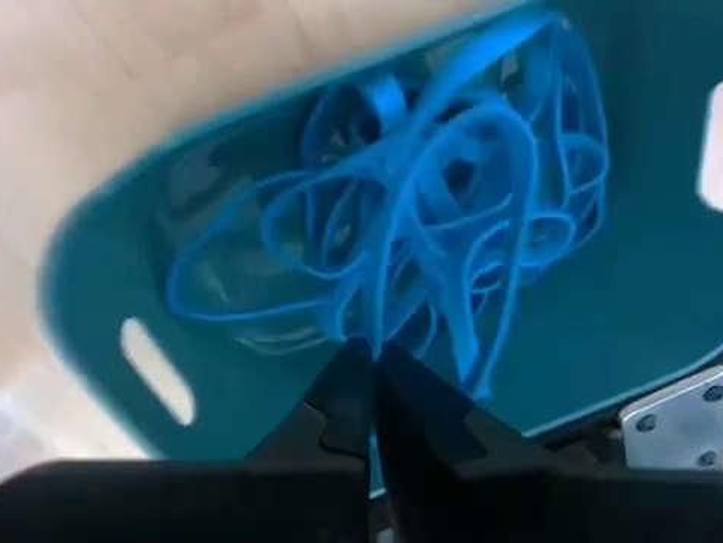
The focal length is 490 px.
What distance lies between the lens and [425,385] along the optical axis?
0.269ft

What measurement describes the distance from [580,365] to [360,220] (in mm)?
76

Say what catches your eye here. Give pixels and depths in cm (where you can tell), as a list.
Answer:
- blue band [440,264]
- blue basket [690,258]: 14.1 cm

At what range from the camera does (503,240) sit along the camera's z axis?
136 mm

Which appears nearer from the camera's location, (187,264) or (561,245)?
(187,264)

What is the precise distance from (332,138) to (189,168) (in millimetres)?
39

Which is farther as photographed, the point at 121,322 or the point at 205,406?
the point at 205,406

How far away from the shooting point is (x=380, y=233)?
12.4 cm

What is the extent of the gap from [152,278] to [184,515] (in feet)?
0.34

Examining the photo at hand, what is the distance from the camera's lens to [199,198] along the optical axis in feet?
0.44

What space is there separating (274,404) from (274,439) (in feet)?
0.29

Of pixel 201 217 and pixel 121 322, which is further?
pixel 201 217

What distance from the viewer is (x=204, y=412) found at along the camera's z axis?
0.416 feet

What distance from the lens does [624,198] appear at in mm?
157

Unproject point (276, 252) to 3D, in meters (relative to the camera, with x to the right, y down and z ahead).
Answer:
(-0.025, -0.006, 0.144)

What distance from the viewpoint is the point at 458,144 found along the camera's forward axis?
0.12 meters

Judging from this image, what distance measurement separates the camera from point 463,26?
0.310ft

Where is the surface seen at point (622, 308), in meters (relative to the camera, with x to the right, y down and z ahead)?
(0.078, 0.011, 0.151)
